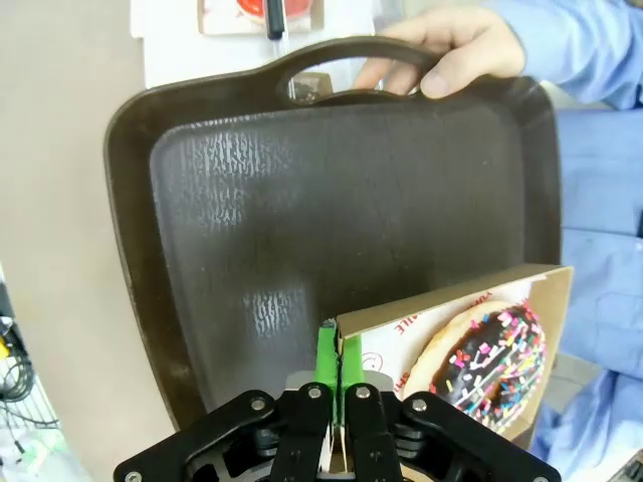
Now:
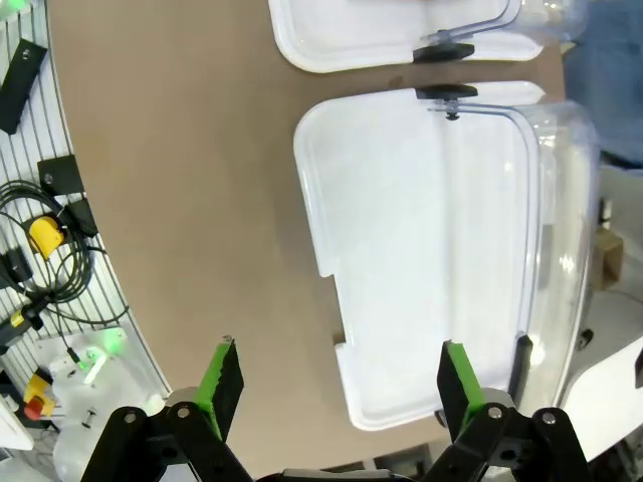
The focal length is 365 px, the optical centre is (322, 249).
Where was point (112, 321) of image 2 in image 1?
[51, 423]
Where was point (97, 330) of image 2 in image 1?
[40, 429]
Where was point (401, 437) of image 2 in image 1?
out of view
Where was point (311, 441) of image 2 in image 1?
out of view
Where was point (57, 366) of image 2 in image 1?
[7, 452]
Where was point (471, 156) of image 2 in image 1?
hidden
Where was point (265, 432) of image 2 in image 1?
out of view
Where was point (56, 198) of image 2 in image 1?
[3, 319]
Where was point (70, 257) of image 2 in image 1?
[16, 367]
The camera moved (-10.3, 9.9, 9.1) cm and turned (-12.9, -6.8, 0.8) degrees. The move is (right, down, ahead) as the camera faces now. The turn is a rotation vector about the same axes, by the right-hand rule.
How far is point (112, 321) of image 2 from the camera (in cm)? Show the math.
Same point in image 1: (51, 423)
Lens distortion: too large to triangulate
Depth ≈ 56.7 cm
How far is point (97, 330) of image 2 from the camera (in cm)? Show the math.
Same point in image 1: (40, 429)
Lens distortion: too large to triangulate
Depth ≈ 56.4 cm
